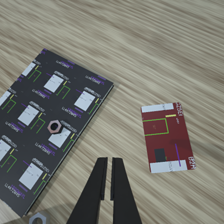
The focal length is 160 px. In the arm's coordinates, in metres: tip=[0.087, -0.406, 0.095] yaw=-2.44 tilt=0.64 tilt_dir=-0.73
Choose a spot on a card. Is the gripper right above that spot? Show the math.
Card: pixel (166, 138)
Where the gripper would land if it went straight down: (116, 163)
Offset right in the image ≈ 0.063 m
Offset up in the image ≈ 0.031 m
Image right, in the arm's axes = (cos(yaw), sin(yaw)) = (cos(-2.44), sin(-2.44)) = (-0.764, -0.645)
Image up, in the arm's axes = (-sin(yaw), cos(yaw)) = (0.645, -0.764)
Move = offset right · image right + offset up · image up = 0.063 · (-0.764, -0.645) + 0.031 · (0.645, -0.764) = (-0.028, -0.064) m
Target = tip + move = (0.087, -0.406) + (-0.028, -0.064) = (0.059, -0.470) m
Distance to move = √((-0.028)² + (-0.064)²) = 0.070 m
Lined up (within 0.02 m)? 0.070 ≥ 0.02, so no
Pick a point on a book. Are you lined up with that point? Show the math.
Book: pixel (23, 134)
Where the gripper would land if it went straight down: (116, 163)
Offset right in the image ≈ -0.125 m
Offset up in the image ≈ 0.035 m
Image right, in the arm's axes = (cos(yaw), sin(yaw)) = (cos(-2.44), sin(-2.44)) = (-0.764, -0.645)
Image up, in the arm's axes = (-sin(yaw), cos(yaw)) = (0.645, -0.764)
Move = offset right · image right + offset up · image up = -0.125 · (-0.764, -0.645) + 0.035 · (0.645, -0.764) = (0.118, 0.054) m
Target = tip + move = (0.087, -0.406) + (0.118, 0.054) = (0.205, -0.352) m
Distance to move = √(0.118² + 0.054²) = 0.130 m
Lined up (within 0.02 m)? 0.130 ≥ 0.02, so no
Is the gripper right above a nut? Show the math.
Nut: pixel (52, 125)
Where the gripper would land if it went straight down: (116, 163)
Offset right in the image ≈ -0.084 m
Offset up in the image ≈ 0.045 m
Image right, in the arm's axes = (cos(yaw), sin(yaw)) = (cos(-2.44), sin(-2.44)) = (-0.764, -0.645)
Image up, in the arm's axes = (-sin(yaw), cos(yaw)) = (0.645, -0.764)
Move = offset right · image right + offset up · image up = -0.084 · (-0.764, -0.645) + 0.045 · (0.645, -0.764) = (0.093, 0.020) m
Target = tip + move = (0.087, -0.406) + (0.093, 0.020) = (0.180, -0.386) m
Distance to move = √(0.093² + 0.020²) = 0.095 m
Lined up (within 0.02 m)? 0.095 ≥ 0.02, so no
